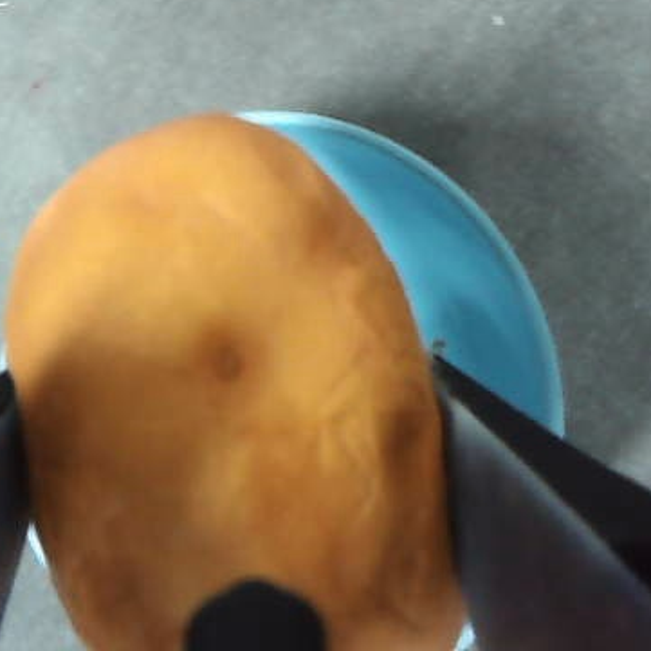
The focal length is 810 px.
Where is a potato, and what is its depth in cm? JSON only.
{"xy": [228, 390], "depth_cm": 9.4}
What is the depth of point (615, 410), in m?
0.192
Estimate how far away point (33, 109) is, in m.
0.247
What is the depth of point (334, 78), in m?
0.218
